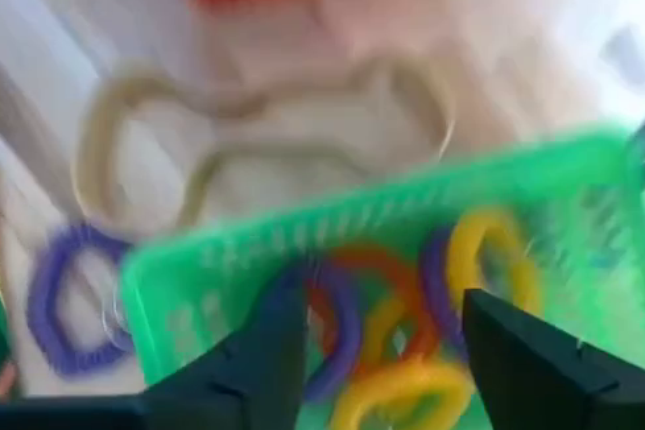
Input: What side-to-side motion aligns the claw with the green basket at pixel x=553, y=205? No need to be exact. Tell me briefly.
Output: About 69 mm to the right.
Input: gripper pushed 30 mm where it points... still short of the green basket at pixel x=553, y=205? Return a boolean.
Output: true
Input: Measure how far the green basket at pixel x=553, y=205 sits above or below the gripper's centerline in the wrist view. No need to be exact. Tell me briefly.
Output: Roughly 6 mm up.
